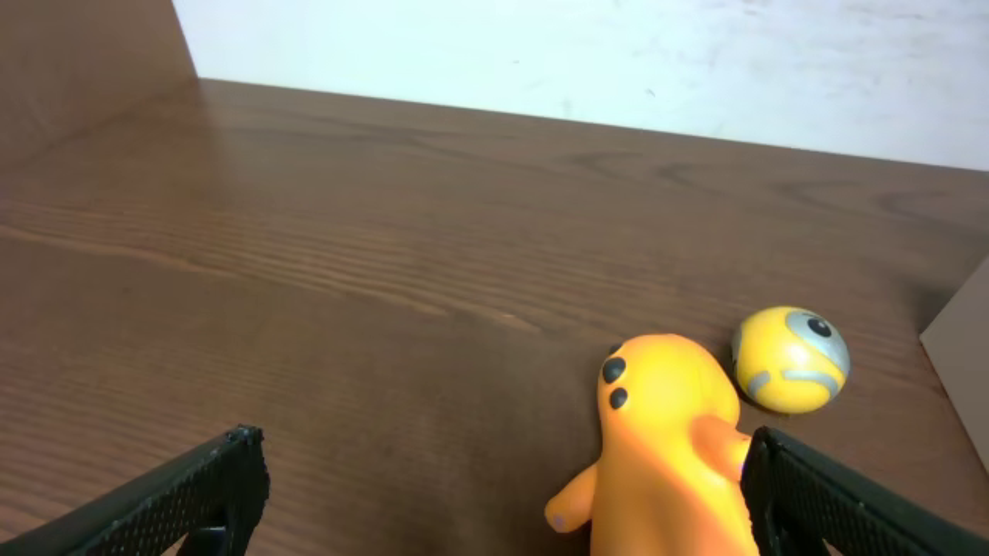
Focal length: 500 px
A caption banner slides in from one edge of the photo. From which edge, top or bottom, must it come to cover the orange toy at pixel (657, 494) before the yellow ball at pixel (791, 357)?
A. top
B. bottom
B
If someone blew on the orange toy at pixel (657, 494) from the side facing away from the middle of the photo, which way would it drift in the image, right or left?
A. right
B. left
B
